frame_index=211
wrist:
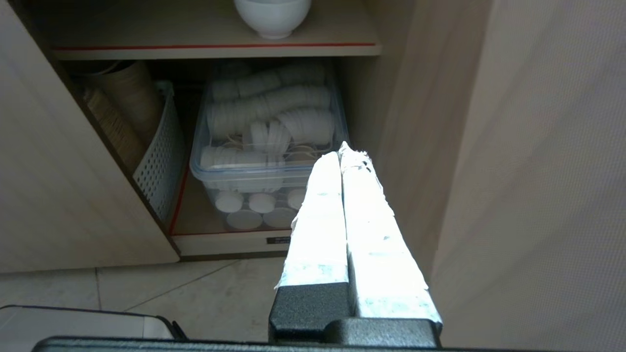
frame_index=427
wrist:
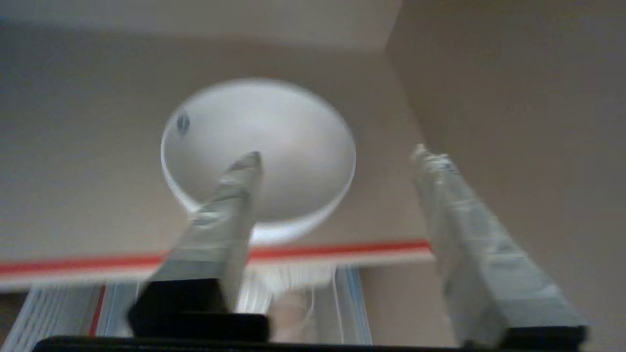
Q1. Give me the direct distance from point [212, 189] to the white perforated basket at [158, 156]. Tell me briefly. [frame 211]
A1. Approximately 157 mm.

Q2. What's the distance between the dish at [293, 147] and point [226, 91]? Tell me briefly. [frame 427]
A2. ~67 mm

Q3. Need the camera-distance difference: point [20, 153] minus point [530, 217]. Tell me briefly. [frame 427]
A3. Point [20, 153] is 48 mm farther back.

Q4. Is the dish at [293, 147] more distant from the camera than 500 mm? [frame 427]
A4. No

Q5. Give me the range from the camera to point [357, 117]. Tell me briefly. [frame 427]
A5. Depth: 328 mm.

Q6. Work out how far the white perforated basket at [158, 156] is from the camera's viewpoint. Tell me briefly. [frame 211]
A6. That's 682 mm.

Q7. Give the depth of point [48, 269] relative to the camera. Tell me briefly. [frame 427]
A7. I'd estimate 189 mm.

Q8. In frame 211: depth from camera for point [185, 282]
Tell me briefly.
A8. It's about 751 mm away.

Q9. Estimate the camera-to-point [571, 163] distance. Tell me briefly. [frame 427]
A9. Somewhere near 164 mm.

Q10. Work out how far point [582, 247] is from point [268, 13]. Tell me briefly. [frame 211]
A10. approx 433 mm

